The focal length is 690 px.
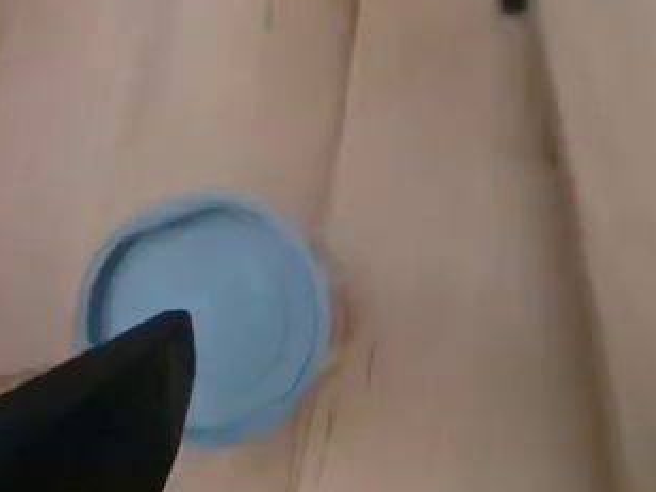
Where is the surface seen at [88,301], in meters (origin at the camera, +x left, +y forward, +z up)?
(0.061, 0.183, -0.014)

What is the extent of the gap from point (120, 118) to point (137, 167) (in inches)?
0.76

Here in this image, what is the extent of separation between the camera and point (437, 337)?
225mm

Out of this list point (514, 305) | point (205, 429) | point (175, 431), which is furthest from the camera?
point (514, 305)

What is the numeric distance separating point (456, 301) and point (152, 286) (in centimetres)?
9.7

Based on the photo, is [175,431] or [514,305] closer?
[175,431]

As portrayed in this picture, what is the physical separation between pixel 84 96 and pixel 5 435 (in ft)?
0.67

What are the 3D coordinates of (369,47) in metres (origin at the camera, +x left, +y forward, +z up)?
(-0.015, 0.239, 0.069)

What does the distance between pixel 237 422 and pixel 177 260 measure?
0.147 feet

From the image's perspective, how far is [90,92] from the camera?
252mm

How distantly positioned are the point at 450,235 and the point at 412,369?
4.6 cm

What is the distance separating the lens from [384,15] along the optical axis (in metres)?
0.24

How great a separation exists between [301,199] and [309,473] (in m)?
0.09

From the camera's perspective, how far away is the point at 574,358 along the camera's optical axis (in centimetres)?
21.8

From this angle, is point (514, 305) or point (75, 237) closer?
point (514, 305)

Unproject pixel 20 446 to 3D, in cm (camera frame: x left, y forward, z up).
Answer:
(2.9, 6.8, -1.9)

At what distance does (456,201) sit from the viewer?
0.751ft

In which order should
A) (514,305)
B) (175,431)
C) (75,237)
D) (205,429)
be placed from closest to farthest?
(175,431)
(205,429)
(514,305)
(75,237)

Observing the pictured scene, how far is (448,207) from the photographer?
0.23 metres

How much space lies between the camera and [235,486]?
9.01 inches

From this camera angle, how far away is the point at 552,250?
223 millimetres

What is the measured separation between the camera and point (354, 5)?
0.24 m

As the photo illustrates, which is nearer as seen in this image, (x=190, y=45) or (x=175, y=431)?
(x=175, y=431)
